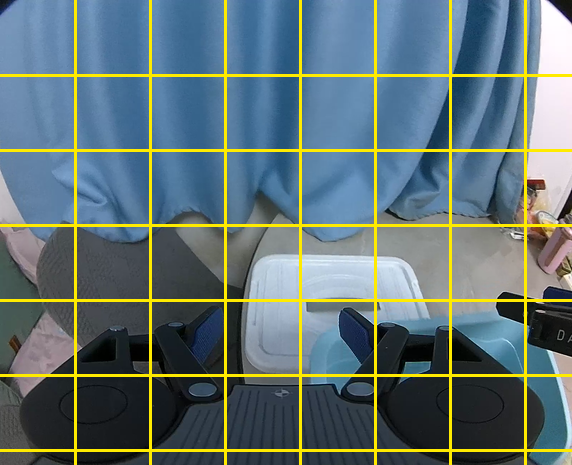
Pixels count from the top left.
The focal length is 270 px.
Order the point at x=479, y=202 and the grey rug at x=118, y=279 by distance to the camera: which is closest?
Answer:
The grey rug at x=118, y=279
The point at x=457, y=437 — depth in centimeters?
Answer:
3.8 cm
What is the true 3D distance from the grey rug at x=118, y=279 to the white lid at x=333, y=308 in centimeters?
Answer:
44.9 cm
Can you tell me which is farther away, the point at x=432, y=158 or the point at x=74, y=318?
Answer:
The point at x=432, y=158
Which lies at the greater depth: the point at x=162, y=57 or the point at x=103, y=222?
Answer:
The point at x=103, y=222
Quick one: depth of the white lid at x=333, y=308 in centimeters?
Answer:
44.7 cm
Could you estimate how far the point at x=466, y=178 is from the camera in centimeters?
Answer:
63.1 cm
